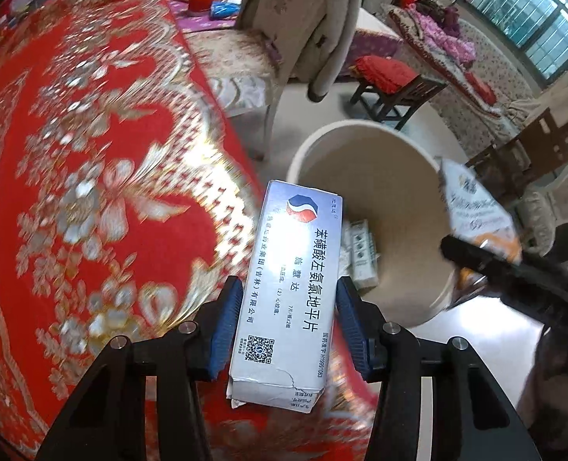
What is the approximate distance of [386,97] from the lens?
1051 mm

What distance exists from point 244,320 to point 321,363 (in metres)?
0.04

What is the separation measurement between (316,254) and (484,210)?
16.4cm

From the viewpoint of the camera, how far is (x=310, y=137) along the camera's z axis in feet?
0.84

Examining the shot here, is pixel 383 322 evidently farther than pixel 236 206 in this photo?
No

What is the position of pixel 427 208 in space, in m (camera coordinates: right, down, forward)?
(0.227, -0.033, 0.332)

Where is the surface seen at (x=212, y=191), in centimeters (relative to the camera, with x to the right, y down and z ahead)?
(-5.0, -2.7, 16.3)

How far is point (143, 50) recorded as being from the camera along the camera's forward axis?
0.642ft

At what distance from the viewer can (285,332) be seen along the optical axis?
4.04 inches

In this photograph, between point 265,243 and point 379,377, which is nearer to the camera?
point 379,377

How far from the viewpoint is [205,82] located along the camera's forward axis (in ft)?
0.69

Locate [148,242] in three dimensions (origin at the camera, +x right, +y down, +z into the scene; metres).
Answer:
(-0.090, 0.008, 0.142)

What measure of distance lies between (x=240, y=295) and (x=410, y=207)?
0.35 meters

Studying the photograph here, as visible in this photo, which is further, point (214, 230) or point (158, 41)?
point (158, 41)

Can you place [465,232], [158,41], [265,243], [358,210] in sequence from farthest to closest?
1. [358,210]
2. [158,41]
3. [465,232]
4. [265,243]

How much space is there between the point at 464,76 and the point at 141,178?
244.8 cm

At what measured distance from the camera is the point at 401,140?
0.30 meters

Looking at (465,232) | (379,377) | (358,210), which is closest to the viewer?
(379,377)

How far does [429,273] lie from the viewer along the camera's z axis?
0.31 meters

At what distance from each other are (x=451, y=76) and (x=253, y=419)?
225.8cm

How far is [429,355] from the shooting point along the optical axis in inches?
2.48

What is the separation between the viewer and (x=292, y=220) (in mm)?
127

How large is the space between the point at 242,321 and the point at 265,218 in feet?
0.17
